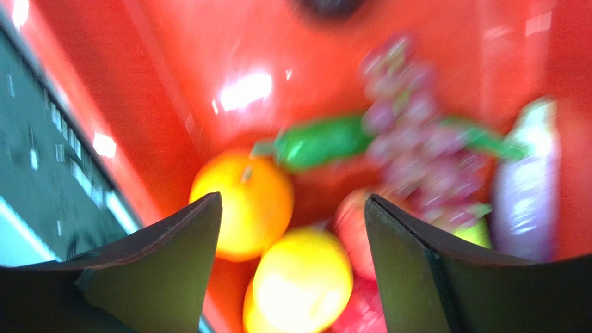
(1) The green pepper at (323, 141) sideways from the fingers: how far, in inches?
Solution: right 0.8
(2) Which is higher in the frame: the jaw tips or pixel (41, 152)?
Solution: Pixel (41, 152)
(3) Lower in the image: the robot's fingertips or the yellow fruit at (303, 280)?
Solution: The yellow fruit at (303, 280)
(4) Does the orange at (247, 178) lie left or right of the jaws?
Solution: left
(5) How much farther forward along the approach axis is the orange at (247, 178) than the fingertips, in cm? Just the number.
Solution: 3.4
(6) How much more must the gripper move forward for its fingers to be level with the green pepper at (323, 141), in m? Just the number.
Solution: 0.051
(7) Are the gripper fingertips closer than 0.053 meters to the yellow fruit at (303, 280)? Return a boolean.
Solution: False
